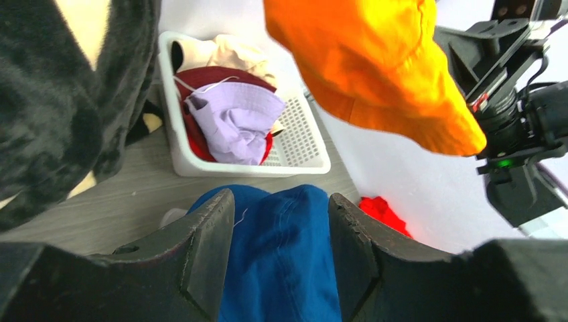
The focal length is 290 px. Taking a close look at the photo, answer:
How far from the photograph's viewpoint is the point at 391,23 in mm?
170

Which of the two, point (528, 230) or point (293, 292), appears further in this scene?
point (528, 230)

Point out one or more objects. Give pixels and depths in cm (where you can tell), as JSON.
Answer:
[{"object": "lilac hat", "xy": [234, 117], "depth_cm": 56.3}, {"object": "basket", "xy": [175, 144]}, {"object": "blue hat", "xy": [288, 261], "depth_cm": 23.3}]

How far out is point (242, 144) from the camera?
0.526m

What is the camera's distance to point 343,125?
3.010 ft

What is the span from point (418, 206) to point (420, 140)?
0.614 meters

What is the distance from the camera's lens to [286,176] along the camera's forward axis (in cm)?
66.7

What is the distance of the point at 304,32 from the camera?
186 millimetres

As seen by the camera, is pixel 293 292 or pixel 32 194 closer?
pixel 293 292

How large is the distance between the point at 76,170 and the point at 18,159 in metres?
0.056

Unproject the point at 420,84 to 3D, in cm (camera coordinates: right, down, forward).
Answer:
(9.2, -5.2, 19.2)

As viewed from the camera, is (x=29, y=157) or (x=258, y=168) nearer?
(x=29, y=157)

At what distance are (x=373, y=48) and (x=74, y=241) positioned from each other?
0.392 metres

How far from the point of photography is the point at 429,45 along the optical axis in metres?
0.179

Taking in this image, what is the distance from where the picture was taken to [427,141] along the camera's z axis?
25.9 cm

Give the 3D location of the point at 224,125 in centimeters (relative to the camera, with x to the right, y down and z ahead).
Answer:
(-10.7, -6.8, 52.0)

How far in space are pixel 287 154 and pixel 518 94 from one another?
459mm

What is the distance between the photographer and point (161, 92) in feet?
1.752
